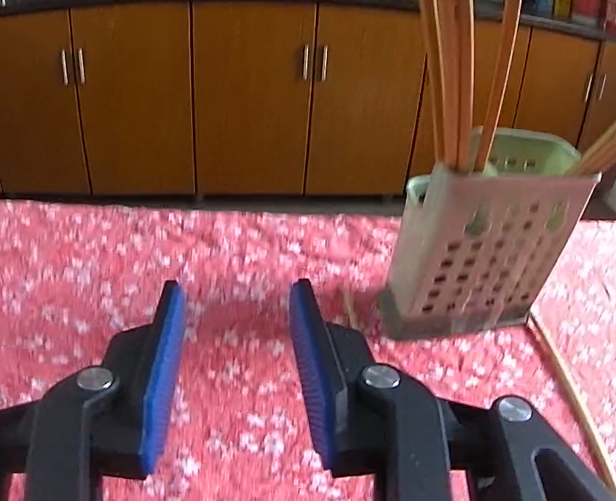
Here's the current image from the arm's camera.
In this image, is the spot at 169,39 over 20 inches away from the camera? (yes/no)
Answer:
yes
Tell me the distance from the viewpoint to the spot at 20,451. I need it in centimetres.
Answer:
6.2 centimetres
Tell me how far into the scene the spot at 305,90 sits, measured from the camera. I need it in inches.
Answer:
53.3 inches
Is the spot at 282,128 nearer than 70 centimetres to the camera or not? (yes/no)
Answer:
no
